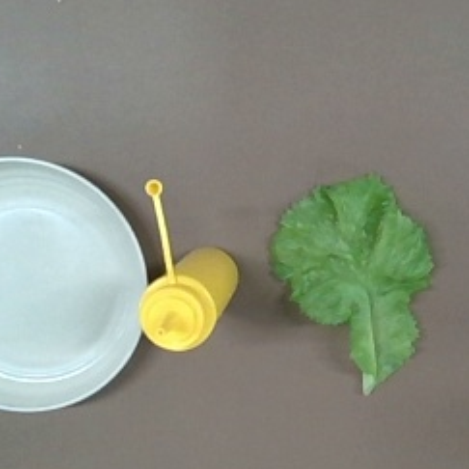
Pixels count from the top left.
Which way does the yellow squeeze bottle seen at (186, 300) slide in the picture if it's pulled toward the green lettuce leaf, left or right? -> right
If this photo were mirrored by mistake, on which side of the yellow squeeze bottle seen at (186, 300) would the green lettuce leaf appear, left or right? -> left
